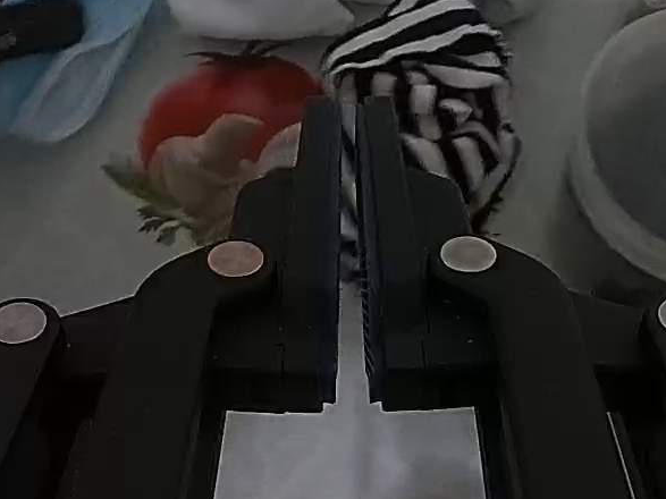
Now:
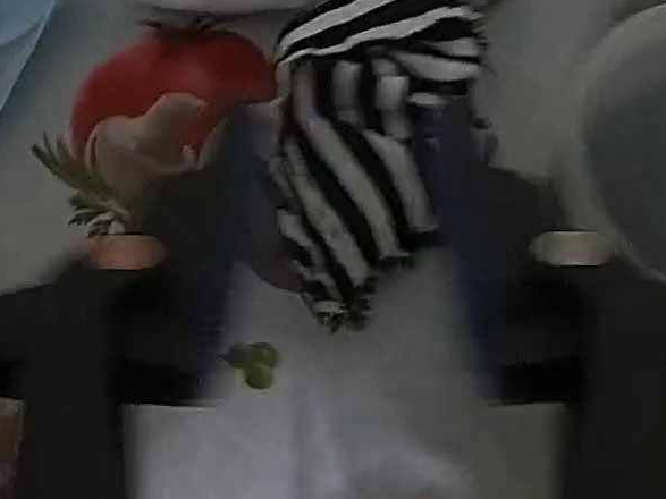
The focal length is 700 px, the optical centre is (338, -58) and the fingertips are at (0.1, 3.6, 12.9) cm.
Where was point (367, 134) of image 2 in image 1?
[403, 136]
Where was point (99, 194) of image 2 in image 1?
[166, 204]
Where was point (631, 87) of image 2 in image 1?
[633, 90]
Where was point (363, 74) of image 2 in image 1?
[398, 84]
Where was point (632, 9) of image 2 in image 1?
[631, 19]
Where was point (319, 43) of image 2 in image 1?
[359, 58]
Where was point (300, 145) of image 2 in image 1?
[346, 149]
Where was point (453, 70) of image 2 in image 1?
[477, 79]
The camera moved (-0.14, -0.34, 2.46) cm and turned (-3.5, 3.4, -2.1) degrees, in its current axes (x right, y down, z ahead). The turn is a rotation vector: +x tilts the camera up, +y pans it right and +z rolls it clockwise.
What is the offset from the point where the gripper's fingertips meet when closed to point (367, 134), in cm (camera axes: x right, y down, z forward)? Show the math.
Same point in image 1: (403, 136)
Lens distortion: small
With the camera's turn undone = (403, 136) rotated by (3.5, -3.4, 2.1) degrees = (354, 92)
Parallax in y = 92 − 134 = -42 px
Pixels from centre = 92 − (-58) = 150 px
Depth = (focal length × move down − pixels from centre × move ahead) ÷ parallax = (700 × (-0.34) − 150 × 2.46) ÷ (-42) = (-238 − 369) ÷ (-42) = -607 ÷ (-42) = 14.5 cm
Right of the camera = (x − centre x) × depth ÷ focal length = (367 − 338) × 14.5 ÷ 700 = 0.6 cm
Down from the camera = (y − centre y) × depth ÷ focal length = (134 − (-58)) × 14.5 ÷ 700 = 4.0 cm
From the fingertips = (right, down, depth) − fingertips = (0.6, 4.0, 14.5) − (0.1, 3.6, 12.9) = (0.5, 0.4, 1.6) cm
Between the fingers? maybe
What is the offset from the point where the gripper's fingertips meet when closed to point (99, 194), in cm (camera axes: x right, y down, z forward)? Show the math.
Same point in image 1: (166, 204)
Lens distortion: noticeable, but triangulation still works here
With the camera's turn undone = (166, 204) rotated by (3.5, -3.4, 2.1) degrees = (117, 153)
Parallax in y = 153 − 194 = -41 px
Pixels from centre = 153 − (-58) = 211 px
Depth = (focal length × move down − pixels from centre × move ahead) ÷ parallax = (700 × (-0.34) − 211 × 2.46) ÷ (-41) = (-238 − 519.06) ÷ (-41) = -757.06 ÷ (-41) = 18.5 cm
Right of the camera ≈ -6.9 cm
Down from the camera ≈ 7.3 cm
From the fingertips = (right, down, depth) − fingertips = (-6.9, 7.3, 18.5) − (0.1, 3.6, 12.9) = (-7.0, 3.7, 5.6) cm
Between the fingers? no
